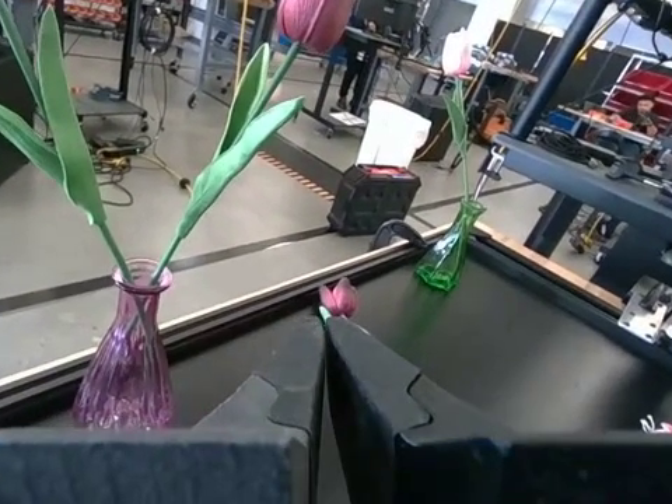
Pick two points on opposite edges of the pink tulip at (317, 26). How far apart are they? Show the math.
Real size: about 3.1 cm
Edges: (277, 26), (345, 26)
Size in pixels = 345 - 277 = 68 px
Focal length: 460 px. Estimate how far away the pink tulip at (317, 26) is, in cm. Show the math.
Depth = focal length * real size / size in pixels = 460 * 3.1 / 68 = 21.0 cm
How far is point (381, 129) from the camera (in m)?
3.093
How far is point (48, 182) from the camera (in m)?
2.288
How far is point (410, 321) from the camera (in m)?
0.566
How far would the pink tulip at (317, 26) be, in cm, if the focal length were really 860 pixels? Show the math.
Depth = focal length * real size / size in pixels = 860 * 3.1 / 68 = 39.2 cm
